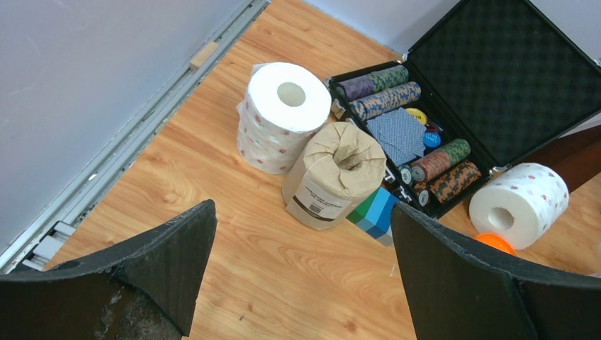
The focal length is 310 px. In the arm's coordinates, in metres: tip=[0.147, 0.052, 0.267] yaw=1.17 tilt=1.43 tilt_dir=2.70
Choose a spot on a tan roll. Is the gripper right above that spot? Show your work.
Tan roll: at (339, 169)
Where the gripper would land: (238, 293)
Gap right in the image ≈ 0.086 m
Gap up in the image ≈ 0.123 m
Image right, in the arm's axes = (cos(yaw), sin(yaw)) = (cos(1.17), sin(1.17)) = (0.390, 0.921)
Image up, in the arm's axes = (-sin(yaw), cos(yaw)) = (-0.921, 0.390)
Move = gap right × image right + gap up × image up = 0.086 × (0.390, 0.921) + 0.123 × (-0.921, 0.390) = (-0.080, 0.127) m
Goal = tip + move = (0.147, 0.052) + (-0.080, 0.127) = (0.067, 0.179) m
Distance to move = √((-0.080)² + 0.127²) = 0.150 m
Lined up (within 0.02 m)? 0.150 ≥ 0.02, so no
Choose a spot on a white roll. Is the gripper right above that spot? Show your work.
White roll: at (516, 207)
Where the gripper would land: (238, 293)
Gap right in the image ≈ 0.391 m
Gap up in the image ≈ 0.133 m
Image right, in the arm's axes = (cos(yaw), sin(yaw)) = (cos(1.17), sin(1.17)) = (0.390, 0.921)
Image up, in the arm's axes = (-sin(yaw), cos(yaw)) = (-0.921, 0.390)
Move = gap right × image right + gap up × image up = 0.391 × (0.390, 0.921) + 0.133 × (-0.921, 0.390) = (0.030, 0.412) m
Goal = tip + move = (0.147, 0.052) + (0.030, 0.412) = (0.177, 0.464) m
Distance to move = √(0.030² + 0.412²) = 0.413 m
Lined up (within 0.02 m)? 0.413 ≥ 0.02, so no
